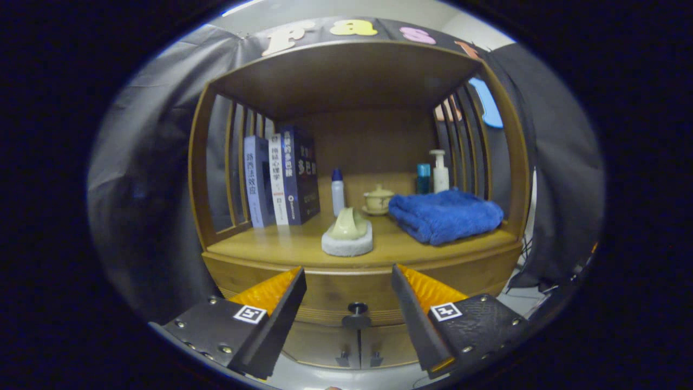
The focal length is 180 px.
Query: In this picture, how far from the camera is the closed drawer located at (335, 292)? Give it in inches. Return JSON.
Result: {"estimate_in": 8}
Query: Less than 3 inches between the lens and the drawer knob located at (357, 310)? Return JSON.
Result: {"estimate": false}
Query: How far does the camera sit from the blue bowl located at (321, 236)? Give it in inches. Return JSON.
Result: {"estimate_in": null}
